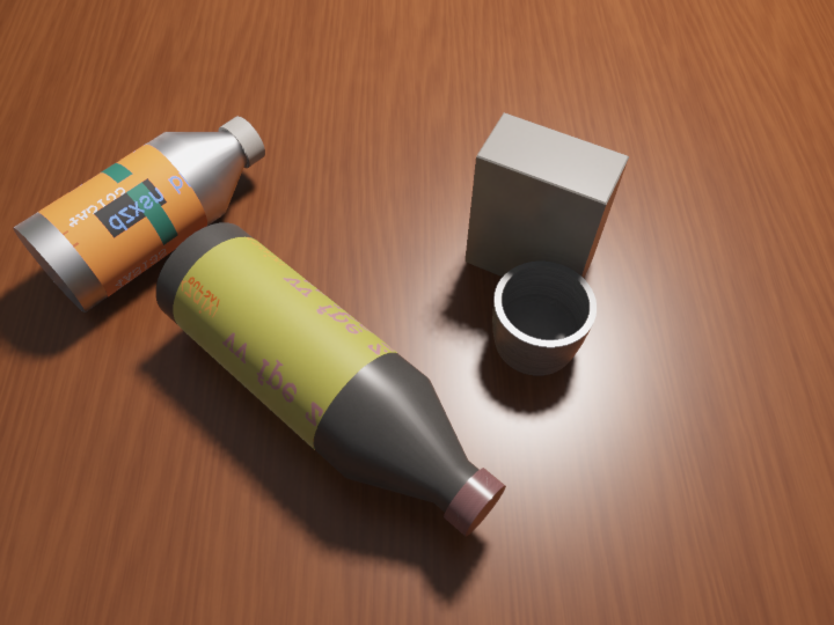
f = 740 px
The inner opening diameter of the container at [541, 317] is 4.8 centimetres.
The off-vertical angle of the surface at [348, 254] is 90 degrees.
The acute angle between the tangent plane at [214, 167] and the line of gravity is 34 degrees.
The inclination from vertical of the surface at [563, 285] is 2 degrees.
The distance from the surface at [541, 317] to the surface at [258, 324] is 16.4 centimetres.
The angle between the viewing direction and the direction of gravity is 32 degrees.
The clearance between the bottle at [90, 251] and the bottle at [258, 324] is 3.3 centimetres.
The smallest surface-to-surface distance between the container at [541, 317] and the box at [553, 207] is 0.5 centimetres.
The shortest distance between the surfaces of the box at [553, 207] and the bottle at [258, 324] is 9.1 centimetres.
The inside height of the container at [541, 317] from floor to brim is 3.2 centimetres.
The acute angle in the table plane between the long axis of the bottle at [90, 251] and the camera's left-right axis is 47 degrees.
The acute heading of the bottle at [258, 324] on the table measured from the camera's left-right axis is 42 degrees.
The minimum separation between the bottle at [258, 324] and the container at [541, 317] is 5.0 centimetres.
